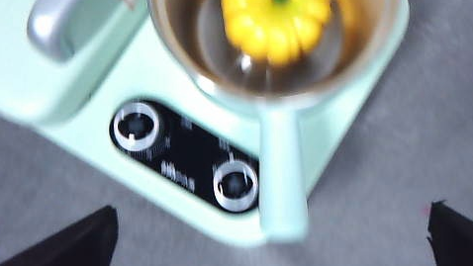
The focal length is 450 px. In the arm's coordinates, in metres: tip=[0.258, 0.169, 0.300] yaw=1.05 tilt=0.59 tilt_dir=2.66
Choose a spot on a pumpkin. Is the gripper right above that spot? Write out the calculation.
Pumpkin: pixel (276, 6)
Spot straight below the gripper: (280, 214)
Offset right in the image ≈ -0.003 m
Offset up in the image ≈ 0.140 m
Image right, in the arm's axes = (cos(yaw), sin(yaw)) = (cos(1.05), sin(1.05)) = (0.498, 0.867)
Image up, in the arm's axes = (-sin(yaw), cos(yaw)) = (-0.867, 0.498)
Move = offset right * image right + offset up * image up = -0.003 * (0.498, 0.867) + 0.140 * (-0.867, 0.498) = (-0.123, 0.067) m
Goal = tip + move = (0.258, 0.169) + (-0.123, 0.067) = (0.135, 0.236) m
Length of the move = sqrt((-0.123)^2 + 0.067^2) = 0.140 m
Lined up (within 0.02 m)? 0.140 >= 0.02, so no
